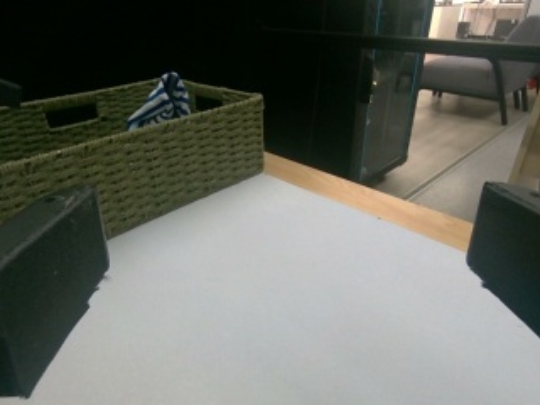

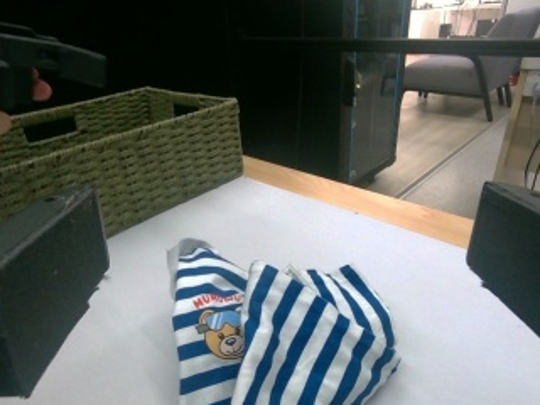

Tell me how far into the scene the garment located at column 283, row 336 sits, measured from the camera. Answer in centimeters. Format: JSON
{"result_cm": 22.7}
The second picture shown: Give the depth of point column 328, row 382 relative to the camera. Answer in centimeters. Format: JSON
{"result_cm": 22.2}
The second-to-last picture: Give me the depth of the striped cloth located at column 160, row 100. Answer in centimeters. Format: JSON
{"result_cm": 54.0}
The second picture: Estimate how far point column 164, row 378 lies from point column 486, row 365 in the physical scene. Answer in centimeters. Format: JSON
{"result_cm": 23.5}
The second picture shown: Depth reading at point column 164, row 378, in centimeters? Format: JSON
{"result_cm": 27.0}
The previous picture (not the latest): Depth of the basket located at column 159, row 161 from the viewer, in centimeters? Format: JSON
{"result_cm": 44.1}
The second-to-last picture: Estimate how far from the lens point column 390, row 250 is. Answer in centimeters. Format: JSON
{"result_cm": 40.9}
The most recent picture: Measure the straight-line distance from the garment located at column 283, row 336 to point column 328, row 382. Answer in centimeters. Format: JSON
{"result_cm": 3.7}
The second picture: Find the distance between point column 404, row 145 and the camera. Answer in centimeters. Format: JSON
{"result_cm": 262.0}
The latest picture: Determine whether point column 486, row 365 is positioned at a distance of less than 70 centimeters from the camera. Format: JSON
{"result": true}
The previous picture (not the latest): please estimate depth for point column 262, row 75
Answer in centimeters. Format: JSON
{"result_cm": 134.6}
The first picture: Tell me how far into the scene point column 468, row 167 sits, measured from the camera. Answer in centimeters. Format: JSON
{"result_cm": 223.6}
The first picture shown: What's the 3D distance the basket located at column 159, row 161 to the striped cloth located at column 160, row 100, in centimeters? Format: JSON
{"result_cm": 14.4}
